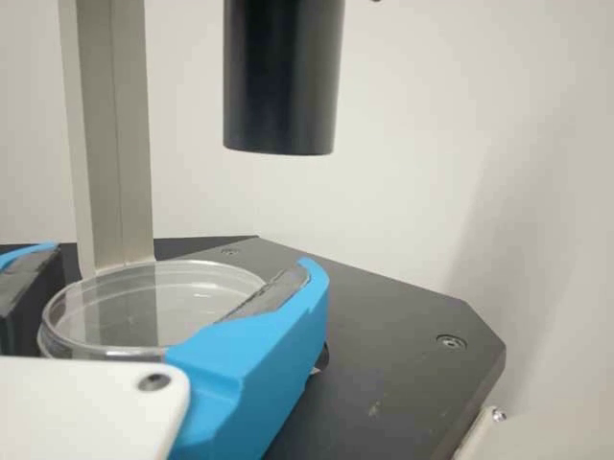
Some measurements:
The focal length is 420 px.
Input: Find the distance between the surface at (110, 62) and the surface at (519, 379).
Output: About 320 mm.
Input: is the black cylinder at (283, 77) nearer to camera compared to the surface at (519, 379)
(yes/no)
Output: Yes.
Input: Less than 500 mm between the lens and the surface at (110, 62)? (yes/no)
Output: Yes.
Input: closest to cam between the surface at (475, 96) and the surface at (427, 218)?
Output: The surface at (475, 96).
